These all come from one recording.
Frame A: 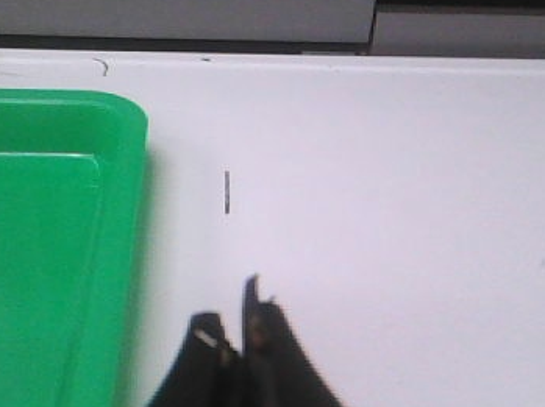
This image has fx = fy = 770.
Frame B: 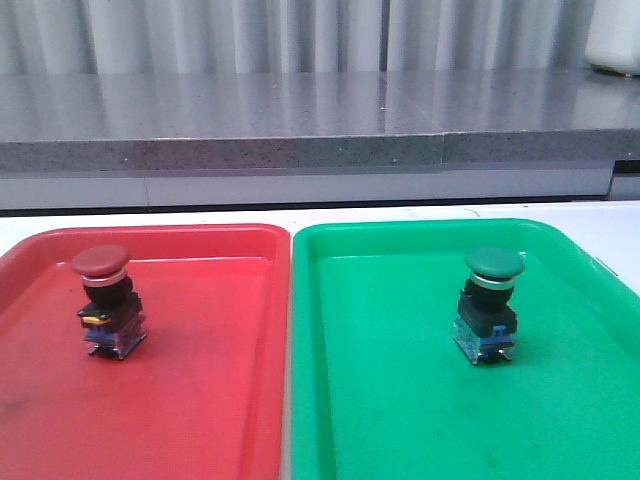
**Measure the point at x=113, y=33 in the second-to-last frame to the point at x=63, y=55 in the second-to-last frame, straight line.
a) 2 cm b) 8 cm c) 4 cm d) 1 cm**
c) 4 cm

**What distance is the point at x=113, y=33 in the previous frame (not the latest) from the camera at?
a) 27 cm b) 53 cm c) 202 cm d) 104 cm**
b) 53 cm

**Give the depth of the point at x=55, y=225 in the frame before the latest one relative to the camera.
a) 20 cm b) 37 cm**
b) 37 cm

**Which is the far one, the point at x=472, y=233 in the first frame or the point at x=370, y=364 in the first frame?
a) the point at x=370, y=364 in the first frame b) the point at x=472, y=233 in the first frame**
b) the point at x=472, y=233 in the first frame

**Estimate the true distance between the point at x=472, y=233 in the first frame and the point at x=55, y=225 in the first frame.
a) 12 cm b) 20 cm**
b) 20 cm

